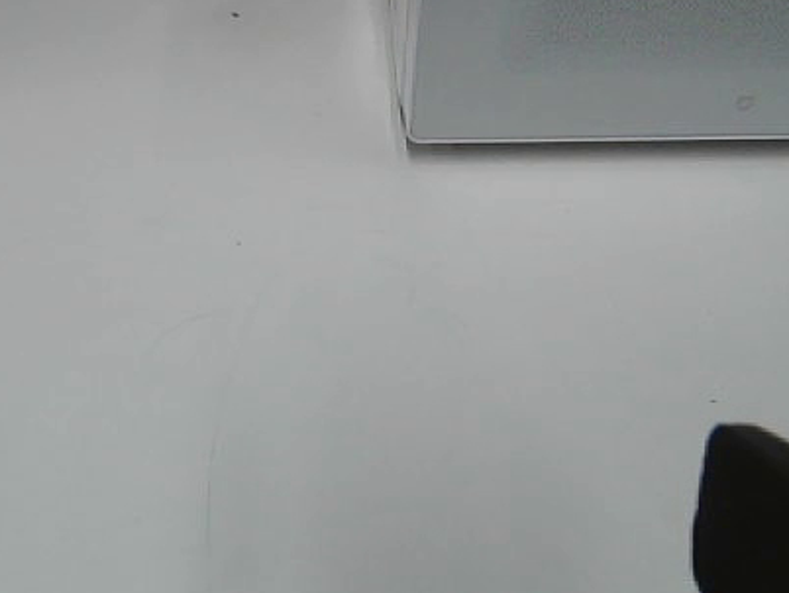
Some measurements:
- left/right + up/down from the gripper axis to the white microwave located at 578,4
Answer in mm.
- Right: 131mm and up: 37mm
